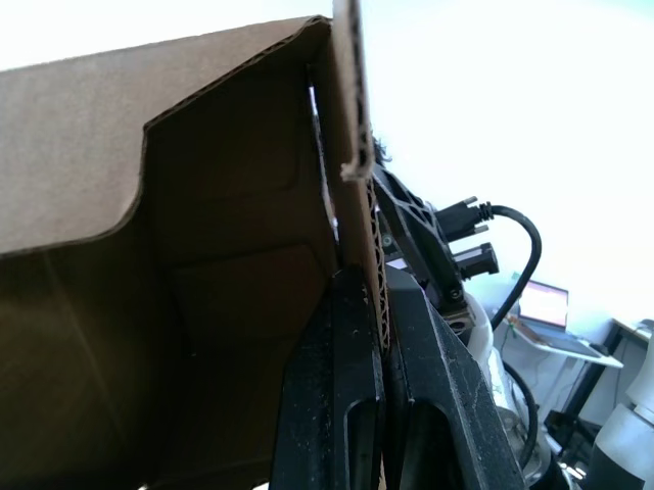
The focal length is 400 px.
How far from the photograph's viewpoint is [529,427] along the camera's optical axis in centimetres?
25.3

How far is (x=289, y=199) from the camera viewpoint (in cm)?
13.7

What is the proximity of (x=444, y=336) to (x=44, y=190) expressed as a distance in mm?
65

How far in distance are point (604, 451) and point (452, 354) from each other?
0.346 m

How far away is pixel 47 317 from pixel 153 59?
0.087 metres

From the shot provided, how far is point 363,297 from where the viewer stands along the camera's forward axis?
0.075m

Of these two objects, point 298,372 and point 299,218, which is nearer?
point 298,372

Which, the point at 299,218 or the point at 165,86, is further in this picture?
the point at 299,218

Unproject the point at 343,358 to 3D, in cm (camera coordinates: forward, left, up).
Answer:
(6.4, -0.3, -1.8)

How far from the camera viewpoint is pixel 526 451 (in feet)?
0.814

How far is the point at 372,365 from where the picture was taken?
0.203 ft

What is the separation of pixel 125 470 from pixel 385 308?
10.3 cm

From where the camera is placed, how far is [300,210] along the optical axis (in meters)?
0.140

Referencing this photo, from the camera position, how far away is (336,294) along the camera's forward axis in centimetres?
7.7

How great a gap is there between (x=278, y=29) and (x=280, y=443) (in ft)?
0.197

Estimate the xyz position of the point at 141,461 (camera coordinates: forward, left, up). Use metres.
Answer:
(0.123, 0.058, -0.068)

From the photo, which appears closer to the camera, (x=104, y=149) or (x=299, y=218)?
(x=104, y=149)

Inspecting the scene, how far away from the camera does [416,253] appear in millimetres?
159

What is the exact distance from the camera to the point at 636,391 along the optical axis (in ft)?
1.003

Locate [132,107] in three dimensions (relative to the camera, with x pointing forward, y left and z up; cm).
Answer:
(5.7, 2.8, 1.9)
